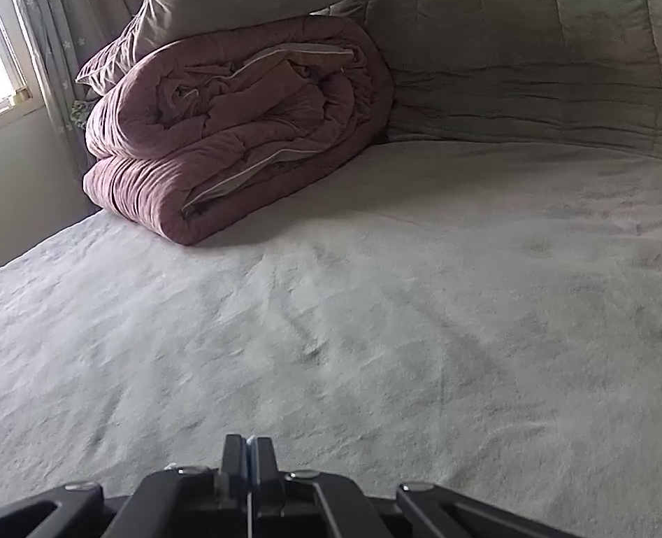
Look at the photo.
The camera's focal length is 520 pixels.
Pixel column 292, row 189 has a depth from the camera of 84.3 centimeters.
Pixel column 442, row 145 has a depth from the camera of 78.5 centimeters.
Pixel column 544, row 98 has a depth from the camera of 66.4 centimeters.
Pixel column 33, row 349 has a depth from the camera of 59.3 centimeters.
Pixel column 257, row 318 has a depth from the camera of 48.6 centimeters.
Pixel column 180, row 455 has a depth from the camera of 33.9 centimeters.
